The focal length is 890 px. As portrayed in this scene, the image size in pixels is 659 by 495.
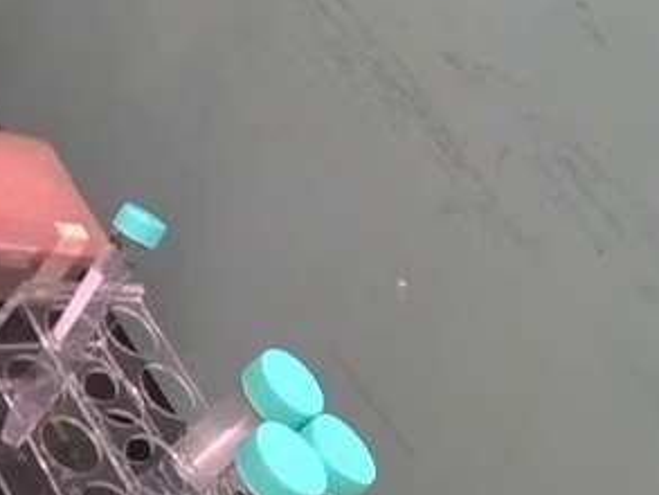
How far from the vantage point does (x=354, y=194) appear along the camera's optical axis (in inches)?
30.27

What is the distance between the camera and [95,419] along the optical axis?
36.9 centimetres

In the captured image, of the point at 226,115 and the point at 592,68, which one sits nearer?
the point at 592,68

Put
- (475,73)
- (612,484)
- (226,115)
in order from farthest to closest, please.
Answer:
(226,115), (475,73), (612,484)

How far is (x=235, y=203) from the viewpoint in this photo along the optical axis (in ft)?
2.730

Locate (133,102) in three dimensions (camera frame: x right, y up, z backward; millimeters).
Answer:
(-203, 150, -908)

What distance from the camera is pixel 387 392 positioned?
0.741 meters

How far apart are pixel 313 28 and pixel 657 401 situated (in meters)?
0.417

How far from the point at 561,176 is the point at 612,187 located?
38mm

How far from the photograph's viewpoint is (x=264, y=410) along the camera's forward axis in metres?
0.346

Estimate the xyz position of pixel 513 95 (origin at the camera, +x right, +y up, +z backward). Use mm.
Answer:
(138, 115, -703)

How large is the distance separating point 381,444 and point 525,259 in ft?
0.629

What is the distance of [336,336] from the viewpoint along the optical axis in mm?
769

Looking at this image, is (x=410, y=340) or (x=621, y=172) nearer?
(x=621, y=172)

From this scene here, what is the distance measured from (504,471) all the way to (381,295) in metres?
0.170

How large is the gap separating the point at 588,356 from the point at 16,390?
1.416 feet

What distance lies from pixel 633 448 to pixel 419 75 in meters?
0.330

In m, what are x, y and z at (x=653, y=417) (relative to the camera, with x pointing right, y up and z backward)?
(0.222, -0.118, -0.639)

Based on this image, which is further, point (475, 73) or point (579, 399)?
point (475, 73)

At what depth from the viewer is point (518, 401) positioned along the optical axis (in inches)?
27.04

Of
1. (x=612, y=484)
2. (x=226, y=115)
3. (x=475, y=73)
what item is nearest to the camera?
(x=612, y=484)

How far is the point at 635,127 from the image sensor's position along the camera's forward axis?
0.657 m

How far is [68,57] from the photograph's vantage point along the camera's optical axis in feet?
3.162
